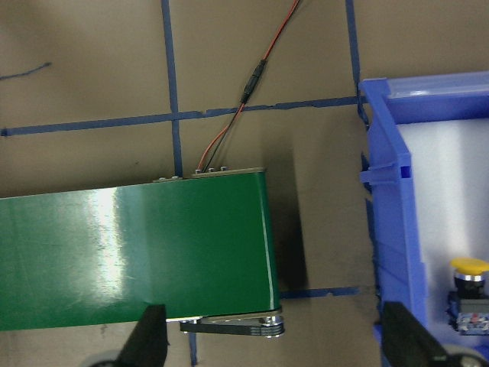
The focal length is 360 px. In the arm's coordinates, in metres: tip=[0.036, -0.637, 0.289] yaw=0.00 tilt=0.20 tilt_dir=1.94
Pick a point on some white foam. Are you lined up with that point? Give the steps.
White foam: at (448, 151)
Going straight down, the gripper lands at: (273, 251)
Offset right in the picture: about 0.204 m
Offset up in the picture: about 0.108 m
Picture right, in the arm's axes = (cos(yaw), sin(yaw)) = (cos(0.00), sin(0.00)) = (1.000, 0.000)
Picture up, in the arm's axes = (-sin(yaw), cos(yaw)) = (0.000, 1.000)
Move = offset right * picture right + offset up * picture up = 0.204 * (1.000, 0.000) + 0.108 * (0.000, 1.000) = (0.204, 0.108) m
Target = tip + move = (0.036, -0.637) + (0.204, 0.108) = (0.240, -0.529) m
Length of the move = sqrt(0.204^2 + 0.108^2) = 0.231 m
Lined up (within 0.02 m)? 0.231 >= 0.02, so no
